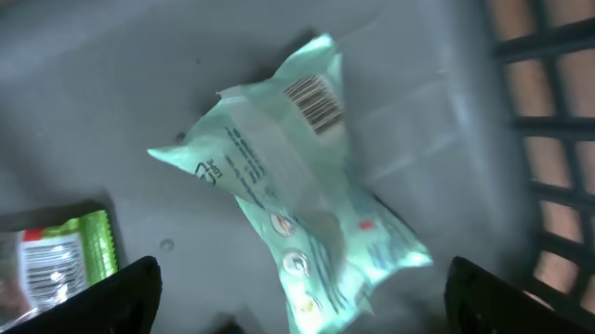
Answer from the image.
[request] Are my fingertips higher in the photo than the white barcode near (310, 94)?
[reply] no
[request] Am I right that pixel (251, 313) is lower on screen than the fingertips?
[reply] yes
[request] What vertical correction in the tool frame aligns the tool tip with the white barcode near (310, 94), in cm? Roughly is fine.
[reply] up 4
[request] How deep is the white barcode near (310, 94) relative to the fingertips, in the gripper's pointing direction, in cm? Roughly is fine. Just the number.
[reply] 5
